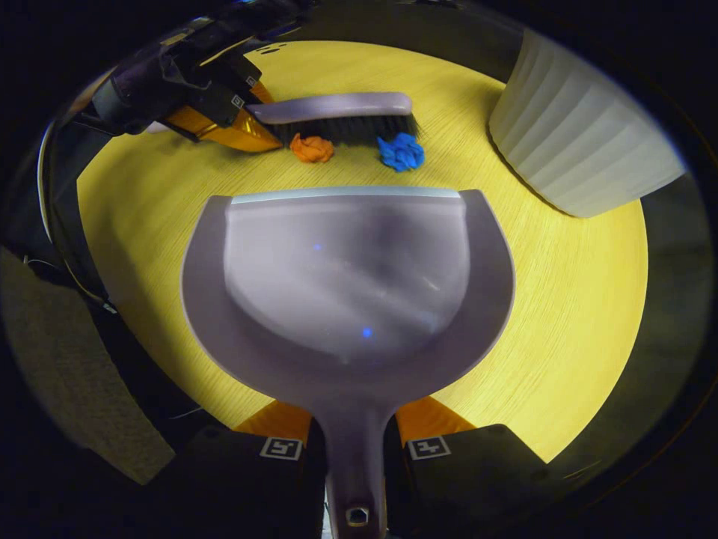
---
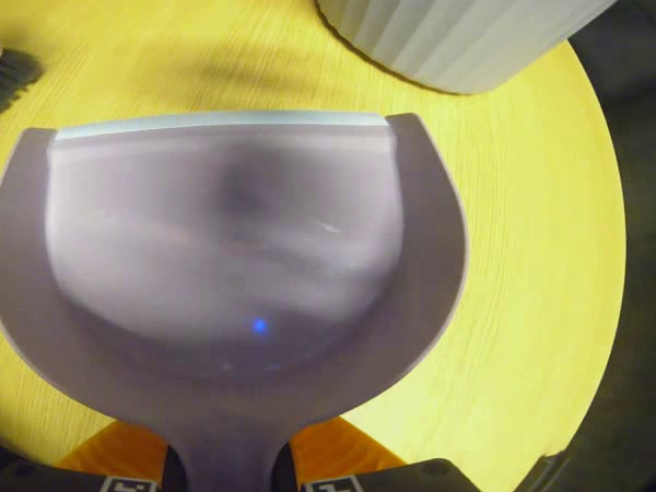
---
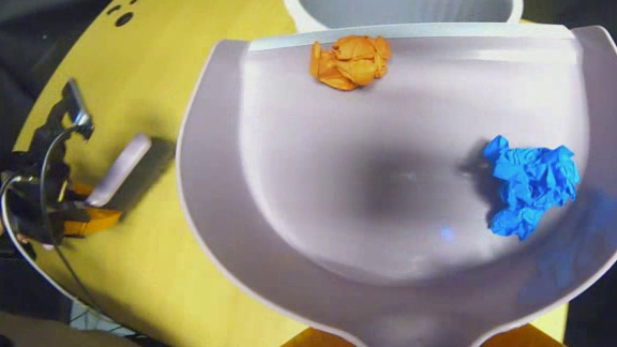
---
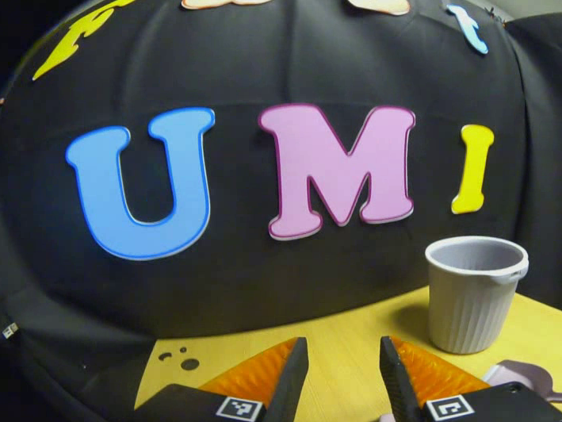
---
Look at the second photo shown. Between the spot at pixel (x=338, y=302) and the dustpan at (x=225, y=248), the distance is 0.06 meters.
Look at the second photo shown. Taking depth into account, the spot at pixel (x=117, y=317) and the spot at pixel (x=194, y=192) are 0.08 meters apart.
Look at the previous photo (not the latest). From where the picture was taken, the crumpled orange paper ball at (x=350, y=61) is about 0.16 meters away.
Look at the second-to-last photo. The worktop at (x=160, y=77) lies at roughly 0.60 meters from the camera.
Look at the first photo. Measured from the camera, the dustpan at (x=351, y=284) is 0.17 meters away.
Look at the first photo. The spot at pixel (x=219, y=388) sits 0.16 meters from the camera.
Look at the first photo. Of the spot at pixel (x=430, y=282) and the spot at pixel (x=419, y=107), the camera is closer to the spot at pixel (x=430, y=282).
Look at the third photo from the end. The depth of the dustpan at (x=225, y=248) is 0.16 meters.
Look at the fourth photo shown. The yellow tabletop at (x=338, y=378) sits 0.40 meters from the camera.
